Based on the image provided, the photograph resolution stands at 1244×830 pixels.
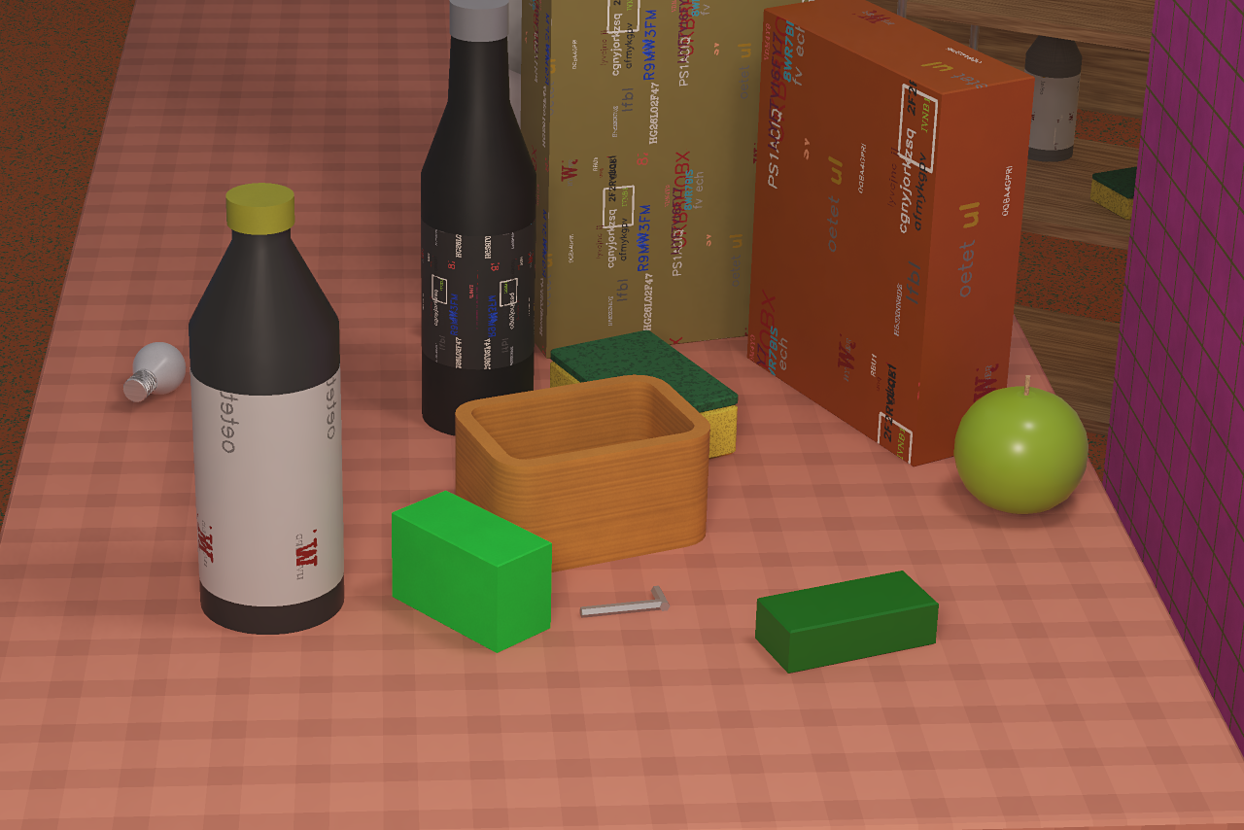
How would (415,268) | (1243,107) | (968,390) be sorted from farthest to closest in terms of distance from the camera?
(1243,107)
(415,268)
(968,390)

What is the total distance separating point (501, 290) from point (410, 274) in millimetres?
245

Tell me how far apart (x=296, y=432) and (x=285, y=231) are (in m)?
0.09

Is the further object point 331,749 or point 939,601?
point 939,601

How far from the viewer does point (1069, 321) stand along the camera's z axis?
11.572 feet

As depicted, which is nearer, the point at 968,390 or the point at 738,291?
the point at 968,390

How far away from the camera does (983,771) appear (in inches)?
47.89

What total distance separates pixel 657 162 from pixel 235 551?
0.39 m

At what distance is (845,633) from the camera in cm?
128.9

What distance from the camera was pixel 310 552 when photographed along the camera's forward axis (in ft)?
4.25

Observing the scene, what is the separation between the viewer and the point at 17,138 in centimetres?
407.6

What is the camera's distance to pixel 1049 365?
340.2 centimetres

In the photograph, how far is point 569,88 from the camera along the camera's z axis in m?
1.53

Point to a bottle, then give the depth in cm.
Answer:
[476, 228], 145.0 cm

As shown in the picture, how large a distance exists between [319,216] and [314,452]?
1.741ft

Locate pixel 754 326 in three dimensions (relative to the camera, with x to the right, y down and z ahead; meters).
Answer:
(0.074, -0.050, 1.589)

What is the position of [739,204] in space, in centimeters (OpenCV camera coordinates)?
(6.6, -11.8, 159.4)

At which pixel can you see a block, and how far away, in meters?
(471, 570), 1.291 meters

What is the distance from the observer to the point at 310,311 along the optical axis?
1.26 m
